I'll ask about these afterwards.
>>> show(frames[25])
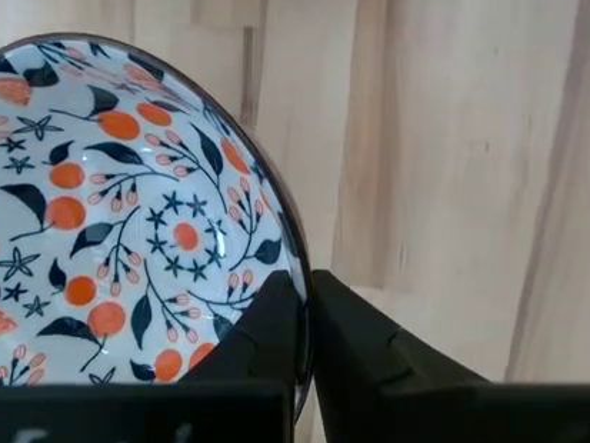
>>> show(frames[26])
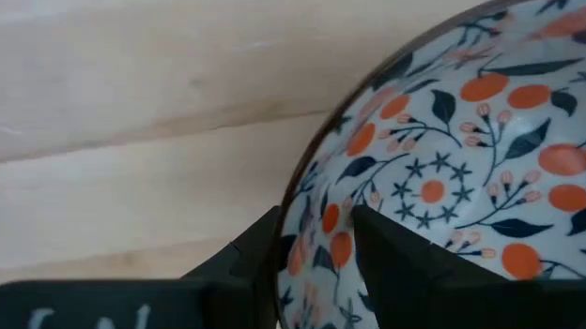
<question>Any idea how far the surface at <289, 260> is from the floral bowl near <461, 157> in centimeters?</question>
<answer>Around 7.3 cm, point to point.</answer>
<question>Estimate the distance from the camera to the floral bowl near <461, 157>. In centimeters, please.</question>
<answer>About 11.1 cm from the camera.</answer>
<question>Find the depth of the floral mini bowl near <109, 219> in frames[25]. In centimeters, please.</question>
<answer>It's 15.6 cm away.</answer>
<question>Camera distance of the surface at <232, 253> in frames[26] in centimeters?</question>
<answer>Somewhere near 6.9 cm.</answer>
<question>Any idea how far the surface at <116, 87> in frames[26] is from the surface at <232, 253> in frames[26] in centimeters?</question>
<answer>Straight line: 8.2 cm.</answer>
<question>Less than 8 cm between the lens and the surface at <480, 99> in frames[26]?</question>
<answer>No.</answer>
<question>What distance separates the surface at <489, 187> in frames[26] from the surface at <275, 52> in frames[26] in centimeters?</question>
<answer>About 9.5 cm.</answer>
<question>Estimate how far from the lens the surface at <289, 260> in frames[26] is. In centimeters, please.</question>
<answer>Estimated at 9.0 cm.</answer>
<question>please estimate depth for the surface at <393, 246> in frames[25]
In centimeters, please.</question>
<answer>Maybe 23.5 cm.</answer>
